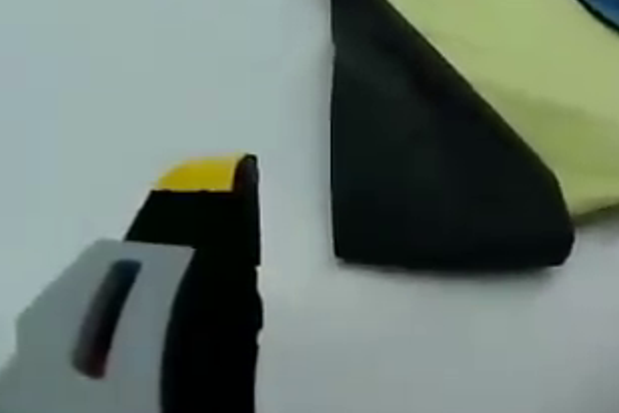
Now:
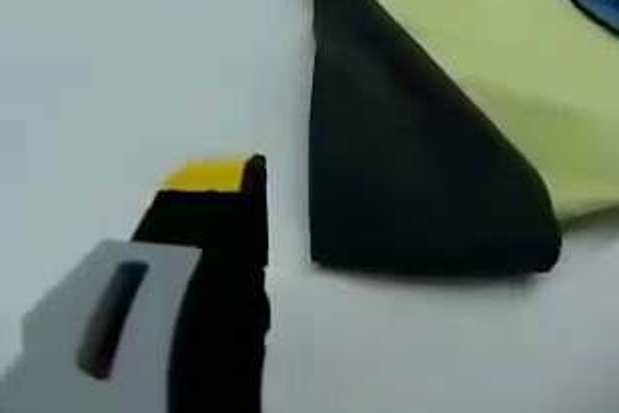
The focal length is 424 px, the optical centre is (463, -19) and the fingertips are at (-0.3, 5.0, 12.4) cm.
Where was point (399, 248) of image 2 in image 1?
[418, 244]
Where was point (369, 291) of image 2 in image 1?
[388, 286]
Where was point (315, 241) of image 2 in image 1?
[338, 238]
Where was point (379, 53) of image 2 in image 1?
[396, 58]
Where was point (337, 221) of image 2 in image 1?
[357, 219]
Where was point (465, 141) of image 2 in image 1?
[481, 141]
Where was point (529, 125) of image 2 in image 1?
[543, 126]
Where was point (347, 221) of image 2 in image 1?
[367, 219]
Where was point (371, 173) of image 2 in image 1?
[390, 173]
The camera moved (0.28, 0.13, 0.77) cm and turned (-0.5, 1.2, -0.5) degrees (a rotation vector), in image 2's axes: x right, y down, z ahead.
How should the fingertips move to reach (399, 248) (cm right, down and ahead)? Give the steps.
In image 1: (418, 244)
Lens distortion: too large to triangulate
Estimated depth ≈ 14.7 cm
Right of the camera ≈ -2.6 cm
Down from the camera ≈ 10.9 cm
From the fingertips = (right, down, depth) - fingertips = (-2.6, 10.9, 14.7) - (-0.3, 5.0, 12.4) = (-2.3, 5.9, 2.3) cm
Is that point where the fingertips would close? no
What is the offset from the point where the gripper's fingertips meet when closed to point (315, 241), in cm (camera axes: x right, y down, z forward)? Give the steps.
In image 1: (338, 238)
Lens distortion: too large to triangulate
Estimated depth ≈ 14.0 cm
Right of the camera ≈ -6.0 cm
Down from the camera ≈ 10.5 cm
From the fingertips = (right, down, depth) - fingertips = (-6.0, 10.5, 14.0) - (-0.3, 5.0, 12.4) = (-5.7, 5.5, 1.6) cm
Is that point where the fingertips would close? no
